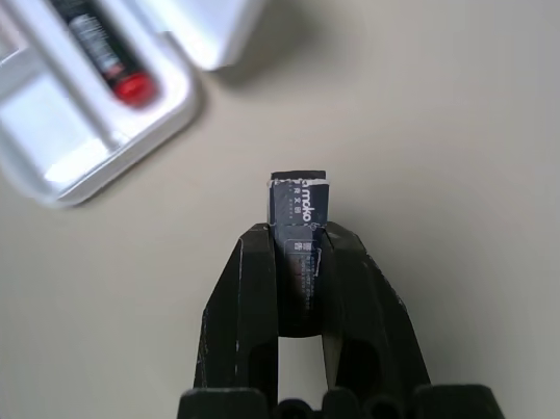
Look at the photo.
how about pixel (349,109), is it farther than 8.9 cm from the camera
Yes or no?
yes
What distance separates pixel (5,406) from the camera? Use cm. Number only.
16.9
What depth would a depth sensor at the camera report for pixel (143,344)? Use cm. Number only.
17.6
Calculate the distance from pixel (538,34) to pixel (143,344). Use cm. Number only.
23.4
